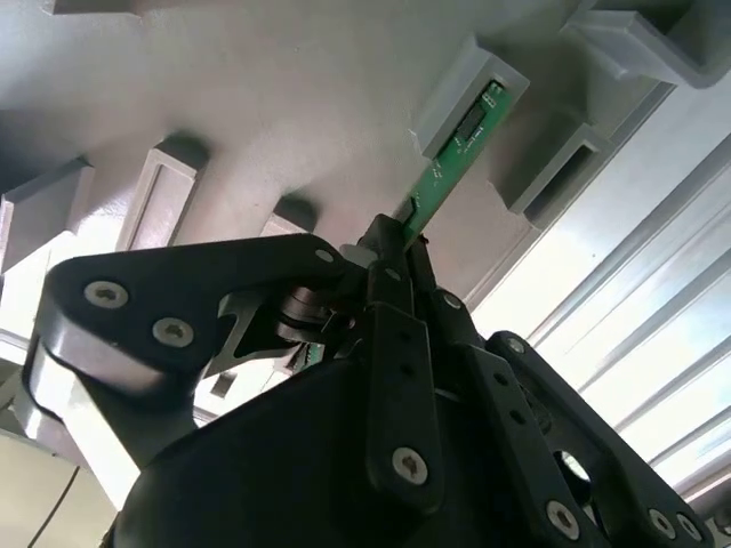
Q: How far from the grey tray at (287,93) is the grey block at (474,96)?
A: About 6.4 cm.
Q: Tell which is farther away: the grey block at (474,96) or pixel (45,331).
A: The grey block at (474,96).
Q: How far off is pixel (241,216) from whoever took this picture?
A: About 18.2 cm.
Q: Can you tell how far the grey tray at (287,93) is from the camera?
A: About 15.7 cm.
